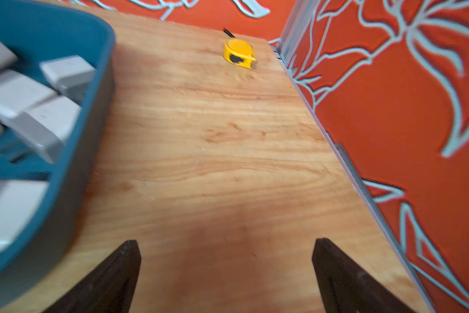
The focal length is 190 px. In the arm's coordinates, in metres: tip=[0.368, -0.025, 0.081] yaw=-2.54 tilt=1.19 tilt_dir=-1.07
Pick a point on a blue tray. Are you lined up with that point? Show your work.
Blue tray: pixel (93, 103)
Going straight down, the gripper lands at: (207, 272)
Gap right in the image ≈ -0.100 m
Gap up in the image ≈ 0.086 m
Image right, in the arm's axes = (cos(yaw), sin(yaw)) = (cos(-2.54), sin(-2.54)) = (-0.824, -0.566)
Image up, in the arm's axes = (-sin(yaw), cos(yaw)) = (0.566, -0.824)
Move = gap right * image right + gap up * image up = -0.100 * (-0.824, -0.566) + 0.086 * (0.566, -0.824) = (0.131, -0.014) m
Target = tip + move = (0.368, -0.025) + (0.131, -0.014) = (0.499, -0.039) m
Length of the move = sqrt(0.131^2 + (-0.014)^2) = 0.132 m
Lined up (within 0.02 m)? 0.132 >= 0.02, so no
